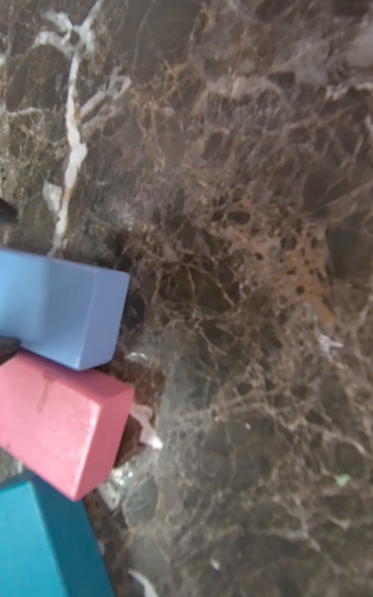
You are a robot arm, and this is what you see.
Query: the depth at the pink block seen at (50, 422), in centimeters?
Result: About 8.5cm.
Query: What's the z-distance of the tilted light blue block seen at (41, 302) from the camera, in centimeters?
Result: Somewhere near 8.7cm.
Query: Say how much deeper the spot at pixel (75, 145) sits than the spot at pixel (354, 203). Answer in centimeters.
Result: Around 3.2cm deeper.
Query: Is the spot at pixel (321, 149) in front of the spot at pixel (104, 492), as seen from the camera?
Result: yes
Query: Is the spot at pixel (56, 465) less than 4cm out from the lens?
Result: no
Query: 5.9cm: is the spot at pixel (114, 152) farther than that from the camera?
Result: yes
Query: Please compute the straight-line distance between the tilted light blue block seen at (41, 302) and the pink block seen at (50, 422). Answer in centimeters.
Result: About 3.4cm.
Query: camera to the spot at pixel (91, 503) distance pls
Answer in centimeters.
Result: Roughly 9.8cm.
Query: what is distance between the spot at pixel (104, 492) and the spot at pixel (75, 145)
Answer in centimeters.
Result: Just about 11.6cm.
